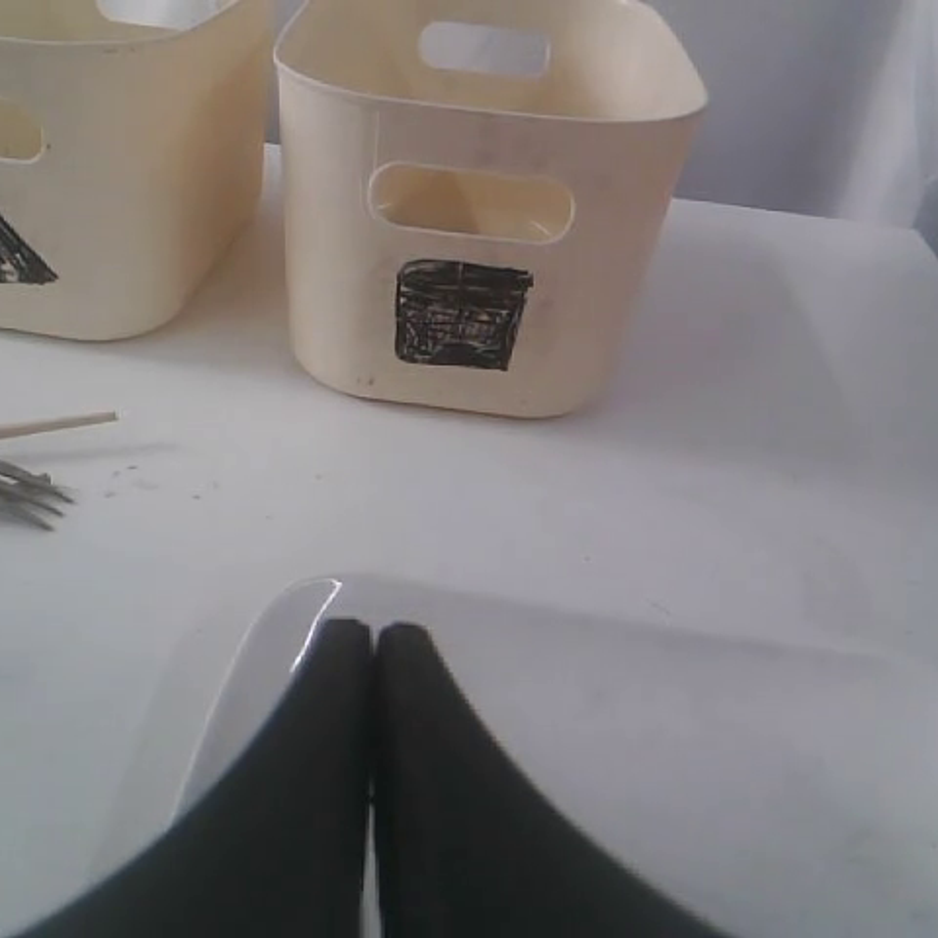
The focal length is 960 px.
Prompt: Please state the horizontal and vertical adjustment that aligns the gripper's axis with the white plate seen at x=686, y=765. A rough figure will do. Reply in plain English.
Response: To center the white plate seen at x=686, y=765 on the tool axis, the gripper moves 10 cm right and 14 cm down.

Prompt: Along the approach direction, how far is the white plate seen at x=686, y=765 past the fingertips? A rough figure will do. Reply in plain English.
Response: Depth-wise, along the approach, the white plate seen at x=686, y=765 lies in front of the fingers by 15 cm.

